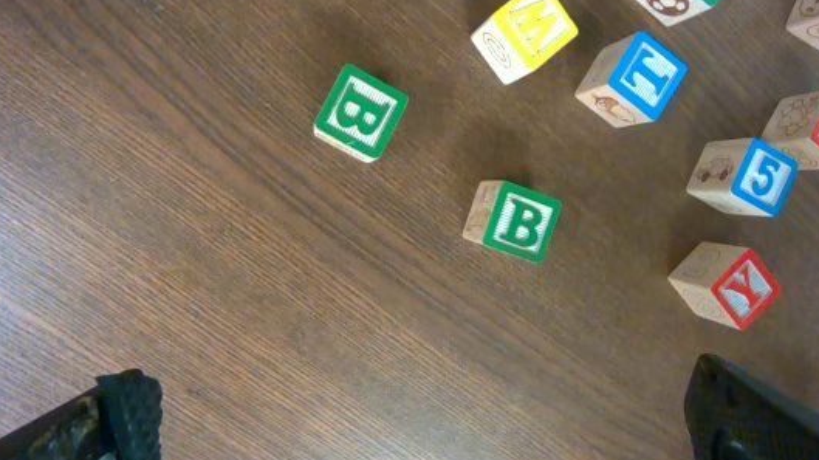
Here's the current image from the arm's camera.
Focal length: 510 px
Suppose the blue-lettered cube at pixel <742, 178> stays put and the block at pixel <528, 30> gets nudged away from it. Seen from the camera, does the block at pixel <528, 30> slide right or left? left
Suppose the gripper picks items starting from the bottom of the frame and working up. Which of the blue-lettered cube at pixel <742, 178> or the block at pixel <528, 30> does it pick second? the block
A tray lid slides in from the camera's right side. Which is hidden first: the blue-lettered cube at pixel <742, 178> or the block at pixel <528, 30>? the blue-lettered cube
